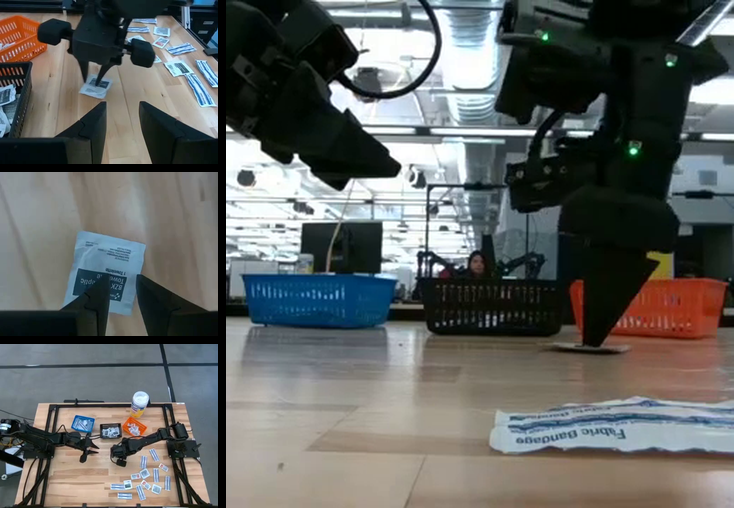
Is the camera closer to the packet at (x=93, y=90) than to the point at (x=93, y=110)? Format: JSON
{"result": false}

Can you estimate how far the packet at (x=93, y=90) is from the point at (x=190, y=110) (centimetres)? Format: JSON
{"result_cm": 18.6}

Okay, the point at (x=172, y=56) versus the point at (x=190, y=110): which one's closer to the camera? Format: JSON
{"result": "point at (x=190, y=110)"}

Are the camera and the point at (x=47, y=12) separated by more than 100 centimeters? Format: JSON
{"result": false}

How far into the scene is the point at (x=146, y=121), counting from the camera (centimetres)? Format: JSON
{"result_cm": 8.8}

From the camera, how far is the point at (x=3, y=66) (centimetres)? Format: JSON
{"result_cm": 25.0}

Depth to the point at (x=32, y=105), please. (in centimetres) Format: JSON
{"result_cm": 25.8}

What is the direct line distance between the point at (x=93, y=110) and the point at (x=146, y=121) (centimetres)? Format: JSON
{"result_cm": 3.3}

